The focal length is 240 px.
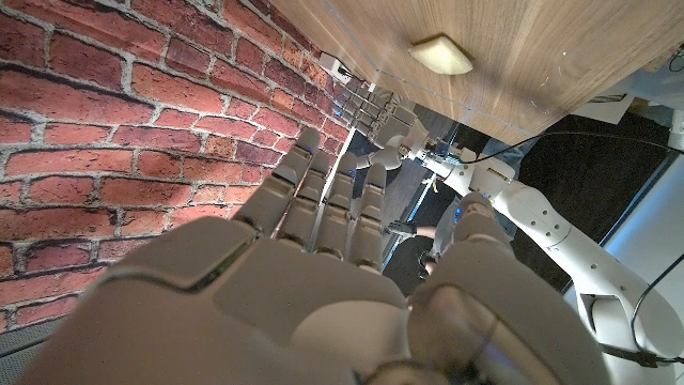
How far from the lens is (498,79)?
415 millimetres

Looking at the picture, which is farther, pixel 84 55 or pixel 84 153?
pixel 84 153

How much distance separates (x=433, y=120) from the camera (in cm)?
212.9

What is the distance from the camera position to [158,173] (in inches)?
24.32

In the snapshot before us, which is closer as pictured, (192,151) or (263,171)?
(192,151)

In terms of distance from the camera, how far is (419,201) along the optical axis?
6.691 ft

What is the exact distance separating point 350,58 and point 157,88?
1.771 ft

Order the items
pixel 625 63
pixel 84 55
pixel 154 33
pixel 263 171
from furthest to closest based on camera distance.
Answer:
pixel 263 171, pixel 154 33, pixel 84 55, pixel 625 63

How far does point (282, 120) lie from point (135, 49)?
1.362 feet

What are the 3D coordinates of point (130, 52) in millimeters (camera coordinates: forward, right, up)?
(456, -413, 262)

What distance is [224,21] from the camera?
569 mm

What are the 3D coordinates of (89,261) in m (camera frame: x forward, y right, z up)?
(0.563, -0.609, -0.133)

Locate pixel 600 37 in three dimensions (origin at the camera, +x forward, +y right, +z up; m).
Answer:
(0.233, 0.249, 0.148)

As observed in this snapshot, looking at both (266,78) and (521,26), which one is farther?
(266,78)

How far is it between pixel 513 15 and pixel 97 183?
82.0 centimetres

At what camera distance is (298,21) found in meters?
0.682

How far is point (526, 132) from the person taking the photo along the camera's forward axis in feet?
1.938

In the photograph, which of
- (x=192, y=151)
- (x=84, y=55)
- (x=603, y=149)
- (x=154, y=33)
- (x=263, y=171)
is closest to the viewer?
(x=84, y=55)

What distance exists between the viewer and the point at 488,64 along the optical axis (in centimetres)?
38.3

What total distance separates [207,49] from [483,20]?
1.877 ft

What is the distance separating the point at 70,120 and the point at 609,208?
2.451 metres

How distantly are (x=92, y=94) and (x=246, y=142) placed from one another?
0.377 metres

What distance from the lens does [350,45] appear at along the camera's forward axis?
0.661 m
